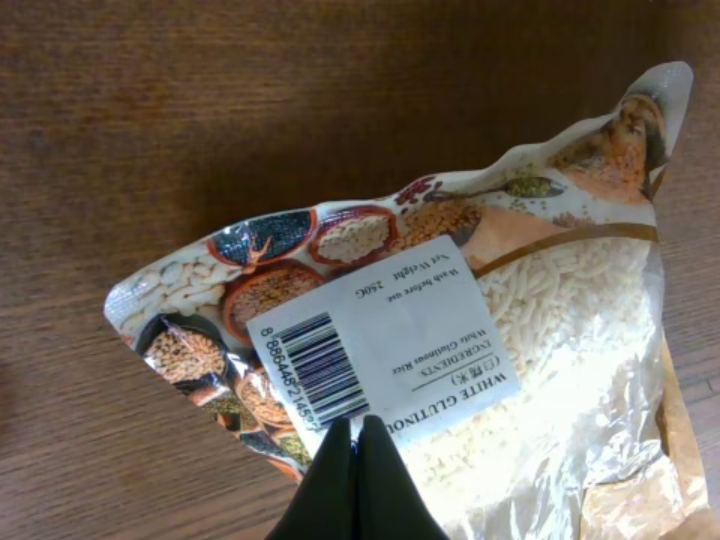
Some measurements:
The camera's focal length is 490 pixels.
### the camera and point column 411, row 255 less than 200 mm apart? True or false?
true

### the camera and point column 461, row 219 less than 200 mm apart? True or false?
true

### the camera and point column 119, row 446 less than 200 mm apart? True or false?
true

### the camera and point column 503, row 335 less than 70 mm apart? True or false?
false

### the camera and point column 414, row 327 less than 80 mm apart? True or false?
false

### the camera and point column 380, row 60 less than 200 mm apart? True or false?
true

